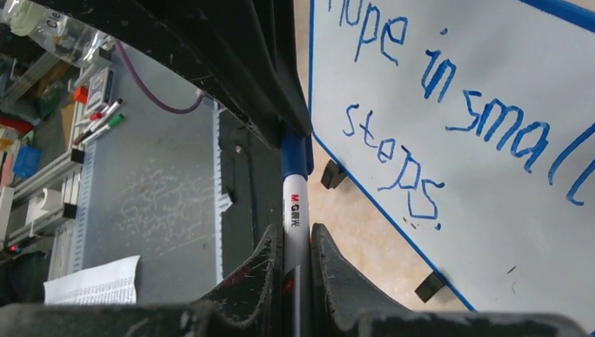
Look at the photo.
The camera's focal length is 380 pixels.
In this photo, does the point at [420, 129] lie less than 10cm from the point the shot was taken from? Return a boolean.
False
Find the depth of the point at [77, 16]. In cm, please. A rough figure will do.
11cm
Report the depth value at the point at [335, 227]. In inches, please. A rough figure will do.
16in
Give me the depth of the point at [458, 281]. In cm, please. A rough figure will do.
28cm
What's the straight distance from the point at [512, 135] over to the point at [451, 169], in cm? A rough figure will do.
5cm
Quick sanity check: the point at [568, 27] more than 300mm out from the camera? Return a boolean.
False
